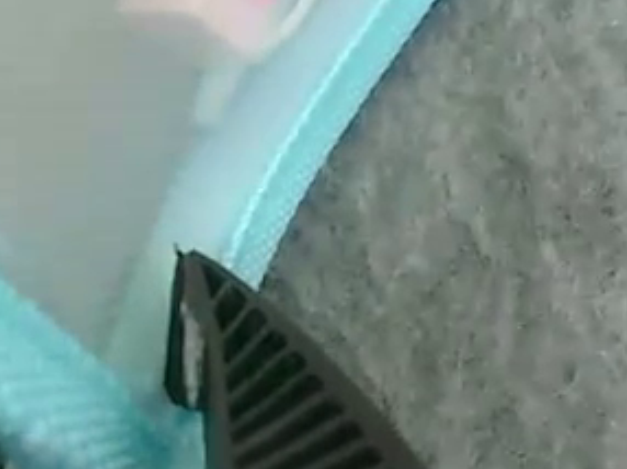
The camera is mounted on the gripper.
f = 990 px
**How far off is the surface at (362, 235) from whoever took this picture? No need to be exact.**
about 0.19 meters

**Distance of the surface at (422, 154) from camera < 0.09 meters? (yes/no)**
no

